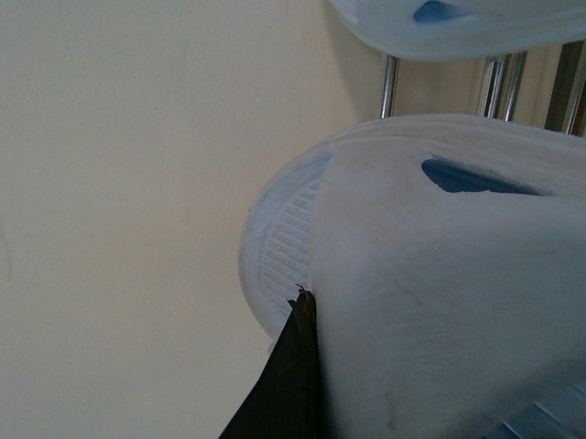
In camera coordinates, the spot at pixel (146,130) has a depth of 0.186 m.
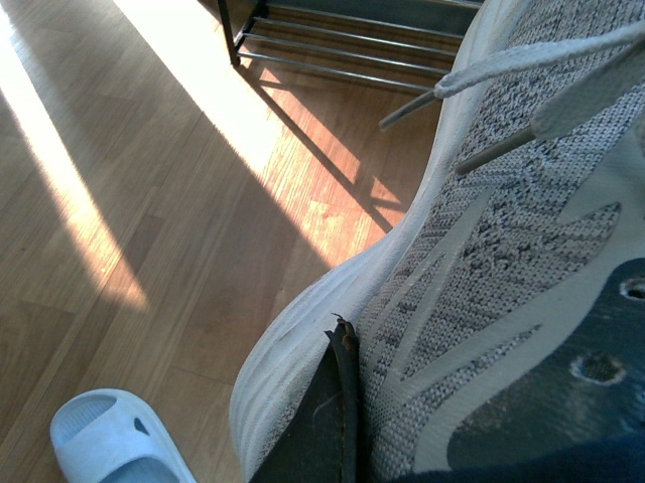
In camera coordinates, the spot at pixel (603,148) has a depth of 0.075 m.
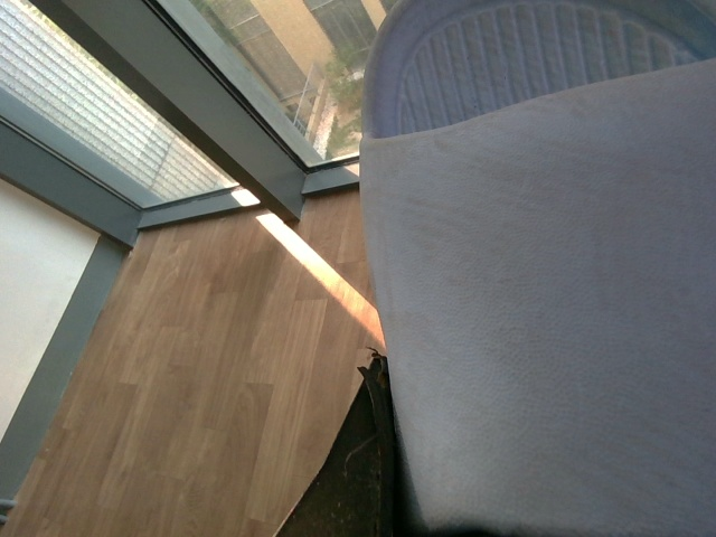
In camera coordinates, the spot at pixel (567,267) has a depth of 0.068 m.
